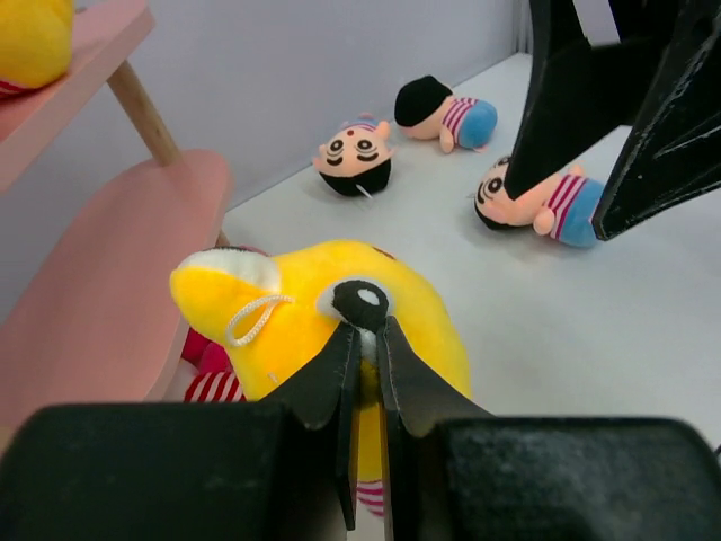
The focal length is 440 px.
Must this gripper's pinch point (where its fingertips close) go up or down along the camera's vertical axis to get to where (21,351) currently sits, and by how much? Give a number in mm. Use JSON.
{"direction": "down", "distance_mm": 45}

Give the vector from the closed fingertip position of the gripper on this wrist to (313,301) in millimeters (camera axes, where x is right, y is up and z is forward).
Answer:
(-19, 9, 1)

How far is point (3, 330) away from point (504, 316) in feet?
1.608

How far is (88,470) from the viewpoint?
31 millimetres

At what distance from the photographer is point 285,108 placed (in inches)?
29.97

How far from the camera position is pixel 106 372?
31.8 centimetres

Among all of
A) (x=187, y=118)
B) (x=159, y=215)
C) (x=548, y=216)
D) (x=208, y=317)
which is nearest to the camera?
(x=208, y=317)

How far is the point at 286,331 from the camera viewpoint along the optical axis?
5.81 inches

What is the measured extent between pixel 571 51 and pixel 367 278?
0.190 meters

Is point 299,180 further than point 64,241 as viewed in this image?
Yes

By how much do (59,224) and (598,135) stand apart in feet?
2.380

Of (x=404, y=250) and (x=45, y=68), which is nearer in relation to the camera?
(x=45, y=68)

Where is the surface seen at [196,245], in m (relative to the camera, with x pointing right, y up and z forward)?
(-0.154, 0.024, 0.399)

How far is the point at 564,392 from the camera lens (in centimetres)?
43.4

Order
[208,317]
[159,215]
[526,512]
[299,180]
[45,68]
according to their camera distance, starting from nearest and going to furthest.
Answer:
1. [526,512]
2. [208,317]
3. [45,68]
4. [159,215]
5. [299,180]

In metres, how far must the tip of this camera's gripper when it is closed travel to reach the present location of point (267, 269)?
0.043

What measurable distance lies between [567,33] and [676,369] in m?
0.354

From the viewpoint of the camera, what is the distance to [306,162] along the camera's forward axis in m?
0.843

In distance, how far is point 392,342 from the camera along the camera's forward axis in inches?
4.52

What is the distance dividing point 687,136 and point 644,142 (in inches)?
0.69

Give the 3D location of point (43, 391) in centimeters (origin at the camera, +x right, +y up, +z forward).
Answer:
(-23.5, -8.8, 31.7)

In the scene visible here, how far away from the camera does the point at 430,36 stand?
85.2 centimetres

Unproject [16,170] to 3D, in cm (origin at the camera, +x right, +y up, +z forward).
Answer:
(-17.6, 5.0, 21.9)

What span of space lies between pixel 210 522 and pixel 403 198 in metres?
0.685

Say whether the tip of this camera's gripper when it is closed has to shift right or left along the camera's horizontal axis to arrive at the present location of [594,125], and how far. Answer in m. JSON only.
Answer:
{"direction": "right", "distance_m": 0.133}

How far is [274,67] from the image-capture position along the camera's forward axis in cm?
71.4

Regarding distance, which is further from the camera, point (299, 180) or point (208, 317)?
point (299, 180)
